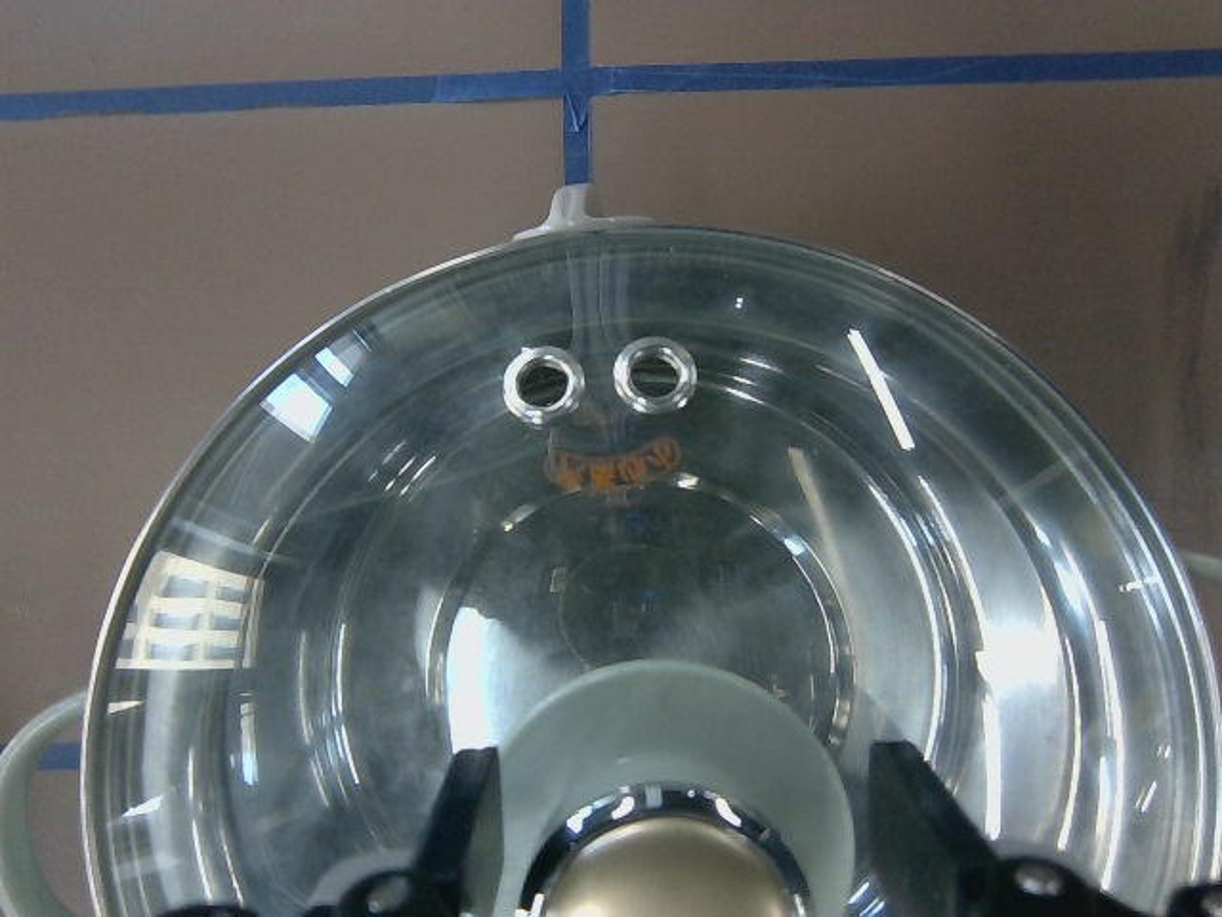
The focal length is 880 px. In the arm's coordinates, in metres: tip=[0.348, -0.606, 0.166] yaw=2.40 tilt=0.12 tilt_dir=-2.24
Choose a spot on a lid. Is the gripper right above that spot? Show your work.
Lid: pixel (516, 386)
Going straight down, the gripper lands at: (682, 784)
Offset right in the picture ~ -0.035 m
Offset up in the picture ~ 0.079 m
Picture right, in the arm's axes = (cos(yaw), sin(yaw)) = (cos(2.40), sin(2.40)) = (-0.737, 0.675)
Picture up, in the arm's axes = (-sin(yaw), cos(yaw)) = (-0.675, -0.737)
Move = offset right * picture right + offset up * picture up = -0.035 * (-0.737, 0.675) + 0.079 * (-0.675, -0.737) = (-0.028, -0.082) m
New position = tip + move = (0.348, -0.606) + (-0.028, -0.082) = (0.320, -0.688) m
Distance to move = sqrt((-0.028)**2 + (-0.082)**2) = 0.087 m
Lined up (within 0.02 m)? 0.087 >= 0.02, so no
